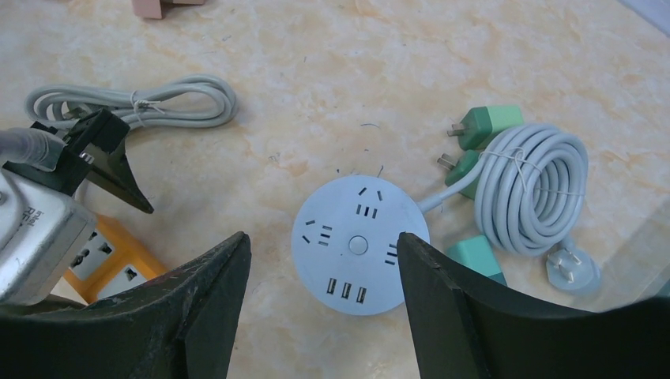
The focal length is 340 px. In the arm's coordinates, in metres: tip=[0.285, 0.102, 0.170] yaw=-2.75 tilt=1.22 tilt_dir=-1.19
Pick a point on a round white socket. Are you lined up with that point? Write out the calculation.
Round white socket: at (359, 211)
Spot straight below the gripper: (322, 272)
Offset right in the picture ≈ 0.028 m
Offset up in the picture ≈ 0.044 m
Picture right, in the arm's axes = (cos(yaw), sin(yaw)) = (cos(-2.75), sin(-2.75)) = (-0.924, -0.382)
Picture up, in the arm's axes = (-sin(yaw), cos(yaw)) = (0.382, -0.924)
Move = offset right × picture right + offset up × picture up = 0.028 × (-0.924, -0.382) + 0.044 × (0.382, -0.924) = (-0.009, -0.051) m
New position = tip + move = (0.285, 0.102) + (-0.009, -0.051) = (0.276, 0.051) m
Length of the move = √((-0.009)² + (-0.051)²) = 0.052 m
Lined up (within 0.02 m)? 0.052 ≥ 0.02, so no
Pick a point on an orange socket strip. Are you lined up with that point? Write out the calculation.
Orange socket strip: at (114, 264)
Spot straight below the gripper: (322, 272)
Offset right in the picture ≈ -0.163 m
Offset up in the picture ≈ 0.006 m
Picture right, in the arm's axes = (cos(yaw), sin(yaw)) = (cos(-2.75), sin(-2.75)) = (-0.924, -0.382)
Picture up, in the arm's axes = (-sin(yaw), cos(yaw)) = (0.382, -0.924)
Move = offset right × picture right + offset up × picture up = -0.163 × (-0.924, -0.382) + 0.006 × (0.382, -0.924) = (0.153, 0.057) m
New position = tip + move = (0.285, 0.102) + (0.153, 0.057) = (0.438, 0.159) m
Length of the move = √(0.153² + 0.057²) = 0.163 m
Lined up (within 0.02 m)? 0.163 ≥ 0.02, so no
